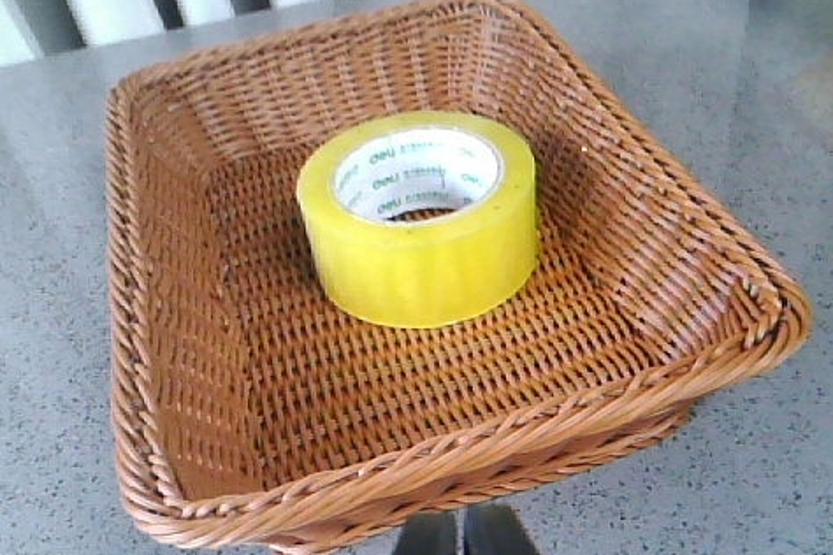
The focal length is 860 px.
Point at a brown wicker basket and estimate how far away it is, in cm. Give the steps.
Position in the image: (285, 424)
Edge pixels: (112, 348), (682, 168)
Apparent span = √((682 - 112)² + (348 - 168)²) = 598 px
Real span ≈ 24.0 cm
Depth = focal length × real span / apparent span = 860 × 24.0 / 598 = 34.5 cm
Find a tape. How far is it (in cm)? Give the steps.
Position in the image: (436, 271)
Edge pixels: (306, 225), (534, 213)
Apparent span = √((534 - 306)² + (225 - 213)²) = 228 px
Real span ≈ 10.2 cm
Depth = focal length × real span / apparent span = 860 × 10.2 / 228 = 38.5 cm
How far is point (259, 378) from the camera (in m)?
0.380
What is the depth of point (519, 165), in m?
0.395
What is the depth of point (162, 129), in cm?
48.2
